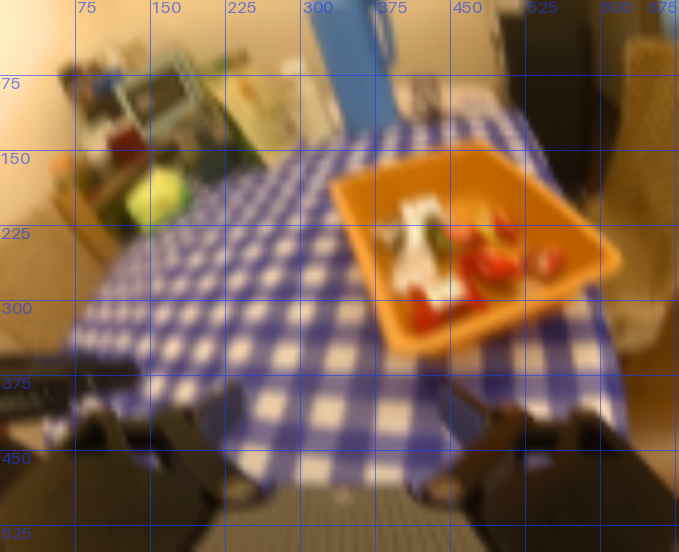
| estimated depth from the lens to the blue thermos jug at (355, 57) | 0.595 metres |
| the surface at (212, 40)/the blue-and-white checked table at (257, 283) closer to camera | the blue-and-white checked table at (257, 283) |
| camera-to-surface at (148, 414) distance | 0.332 metres |
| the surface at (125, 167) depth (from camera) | 1.067 metres |
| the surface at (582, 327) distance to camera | 0.265 metres |
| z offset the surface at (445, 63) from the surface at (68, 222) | 0.214 metres |
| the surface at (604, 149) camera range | 1.774 metres |
